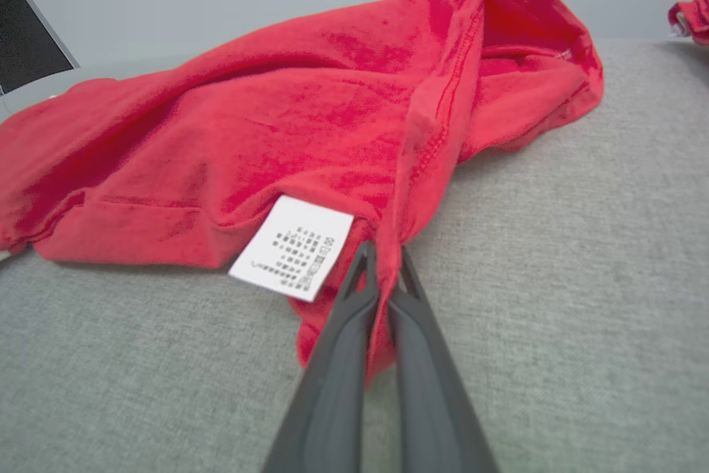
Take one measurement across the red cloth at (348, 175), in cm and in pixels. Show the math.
Actual span ≈ 28.5 cm
Edge pixels: (66, 260), (599, 100)
Span in pixels = √((599 − 66)² + (260 − 100)²) = 556 px
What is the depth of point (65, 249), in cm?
13.9
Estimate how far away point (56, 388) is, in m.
0.115
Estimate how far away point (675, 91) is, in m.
0.190
